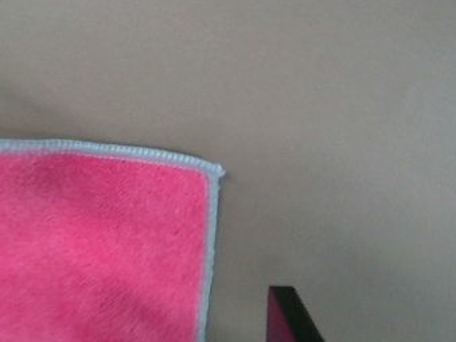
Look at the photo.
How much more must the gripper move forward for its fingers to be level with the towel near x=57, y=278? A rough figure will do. 0.06 m
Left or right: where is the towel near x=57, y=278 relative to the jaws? Left
